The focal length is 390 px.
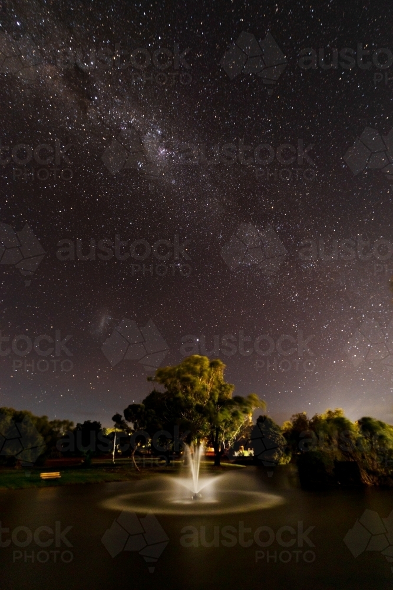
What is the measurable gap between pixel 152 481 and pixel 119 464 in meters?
12.9

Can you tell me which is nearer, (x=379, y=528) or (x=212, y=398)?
(x=379, y=528)

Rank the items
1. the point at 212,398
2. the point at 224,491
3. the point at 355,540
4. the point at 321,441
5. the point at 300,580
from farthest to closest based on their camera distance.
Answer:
the point at 212,398 > the point at 321,441 > the point at 224,491 > the point at 355,540 > the point at 300,580

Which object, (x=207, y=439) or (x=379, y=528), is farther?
(x=207, y=439)

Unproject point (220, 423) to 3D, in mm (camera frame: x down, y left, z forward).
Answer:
(12207, -2301, 36812)

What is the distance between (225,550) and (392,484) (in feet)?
55.7

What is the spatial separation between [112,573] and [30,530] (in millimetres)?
4172

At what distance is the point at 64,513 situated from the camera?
39.2ft

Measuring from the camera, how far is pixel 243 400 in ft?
126

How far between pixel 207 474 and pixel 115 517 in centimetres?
2101

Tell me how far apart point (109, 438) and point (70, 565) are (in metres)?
46.9

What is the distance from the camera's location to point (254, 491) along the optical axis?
60.3 feet

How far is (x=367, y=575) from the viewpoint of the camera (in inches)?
264

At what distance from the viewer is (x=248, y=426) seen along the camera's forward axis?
2055 inches

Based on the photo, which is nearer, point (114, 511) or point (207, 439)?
point (114, 511)

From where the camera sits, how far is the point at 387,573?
682cm

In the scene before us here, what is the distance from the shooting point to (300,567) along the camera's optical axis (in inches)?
279

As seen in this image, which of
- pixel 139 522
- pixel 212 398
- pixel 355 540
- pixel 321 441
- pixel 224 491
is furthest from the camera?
pixel 212 398

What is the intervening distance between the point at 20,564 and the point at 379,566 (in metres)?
6.68

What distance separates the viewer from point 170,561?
23.9 ft

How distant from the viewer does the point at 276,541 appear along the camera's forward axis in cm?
877

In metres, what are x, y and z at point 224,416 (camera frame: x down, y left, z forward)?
(11.62, -2.66, 37.09)

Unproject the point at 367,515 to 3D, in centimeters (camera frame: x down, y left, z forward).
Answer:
(688, -534, 1208)
